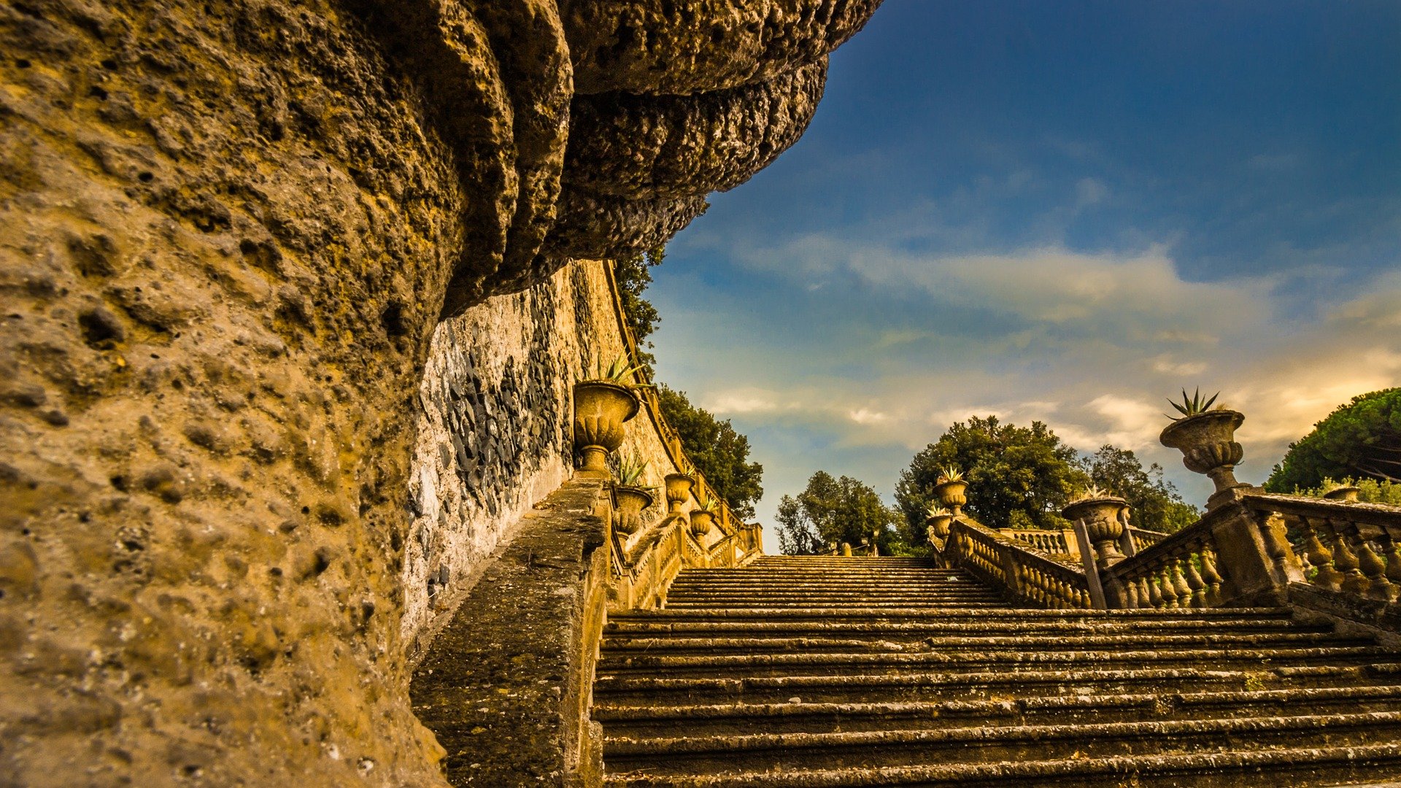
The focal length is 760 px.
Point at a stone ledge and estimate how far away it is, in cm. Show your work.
Location: (525, 654)
Edges: (485, 783), (578, 480)
Size in pixels = √((578 - 485)² + (783 - 480)²) = 317 px
True size ≈ 152.4 cm
Distance = focal length · true size / size in pixels = 760 · 152.4 / 317 = 365.4 cm
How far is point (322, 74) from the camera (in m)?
2.04
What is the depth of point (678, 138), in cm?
300.4
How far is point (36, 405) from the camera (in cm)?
157.8
